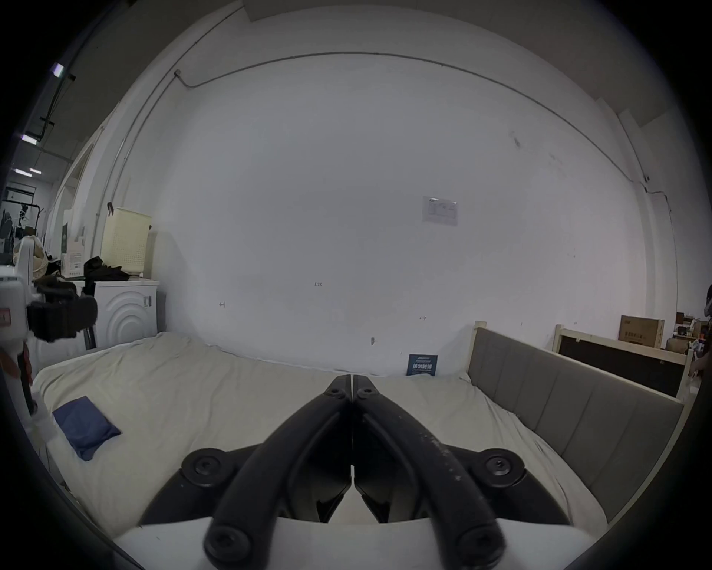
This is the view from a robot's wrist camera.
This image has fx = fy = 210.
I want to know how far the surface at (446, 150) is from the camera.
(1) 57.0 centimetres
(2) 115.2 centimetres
(2) 115.2 centimetres
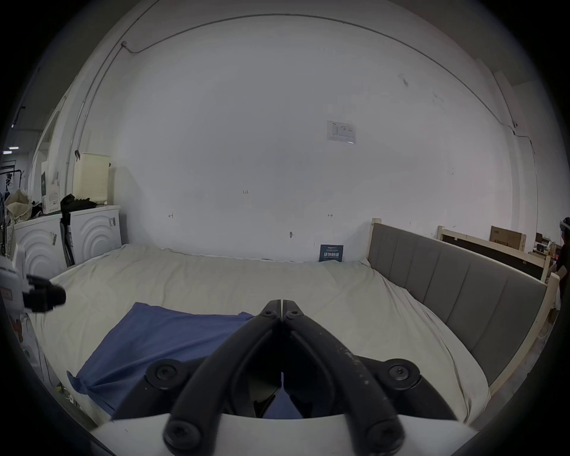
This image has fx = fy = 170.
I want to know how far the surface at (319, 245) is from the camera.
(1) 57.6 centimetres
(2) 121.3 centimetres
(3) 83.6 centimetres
(2) 121.3 centimetres
